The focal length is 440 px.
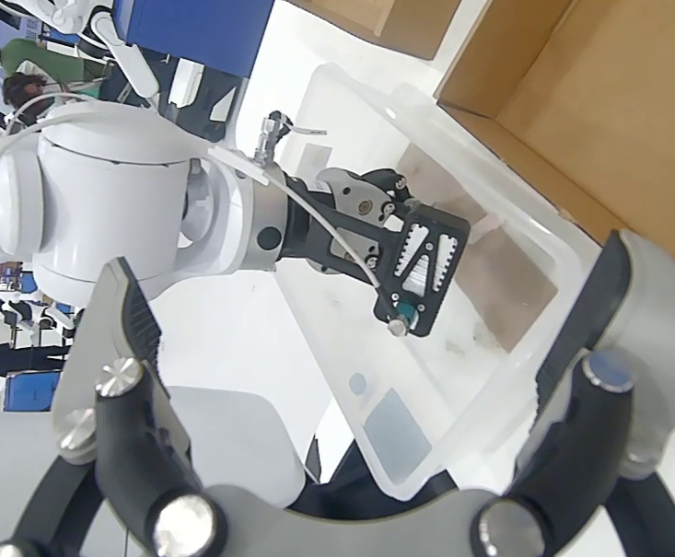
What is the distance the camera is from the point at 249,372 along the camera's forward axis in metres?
2.213

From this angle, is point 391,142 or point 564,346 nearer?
point 564,346

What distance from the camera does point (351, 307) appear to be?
45.9 cm

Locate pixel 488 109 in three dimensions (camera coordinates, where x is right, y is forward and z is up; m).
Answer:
(0.119, 0.319, 0.128)

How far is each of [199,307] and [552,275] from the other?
264.6 cm

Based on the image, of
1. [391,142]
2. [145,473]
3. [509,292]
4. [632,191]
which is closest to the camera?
[145,473]

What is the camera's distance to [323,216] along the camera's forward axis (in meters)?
0.255

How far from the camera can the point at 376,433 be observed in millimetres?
340

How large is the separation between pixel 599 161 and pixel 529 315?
4.44 inches

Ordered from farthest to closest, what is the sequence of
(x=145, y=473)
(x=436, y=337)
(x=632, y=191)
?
(x=436, y=337) → (x=632, y=191) → (x=145, y=473)

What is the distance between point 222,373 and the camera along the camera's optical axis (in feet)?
8.042

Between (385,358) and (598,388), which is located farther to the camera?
(385,358)

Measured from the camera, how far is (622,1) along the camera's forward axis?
254 mm

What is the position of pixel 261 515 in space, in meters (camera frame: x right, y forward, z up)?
(-0.009, 0.061, -0.032)

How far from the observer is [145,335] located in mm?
105

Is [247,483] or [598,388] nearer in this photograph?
[598,388]

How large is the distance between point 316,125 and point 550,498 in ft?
1.324

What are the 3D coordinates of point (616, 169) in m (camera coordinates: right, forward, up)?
(0.176, 0.261, 0.067)

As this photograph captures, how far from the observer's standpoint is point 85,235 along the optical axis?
0.215 m

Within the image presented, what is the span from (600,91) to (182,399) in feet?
1.625

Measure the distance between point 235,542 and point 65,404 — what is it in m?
0.047

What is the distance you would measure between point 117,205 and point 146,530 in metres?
0.187

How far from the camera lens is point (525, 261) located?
0.316 m
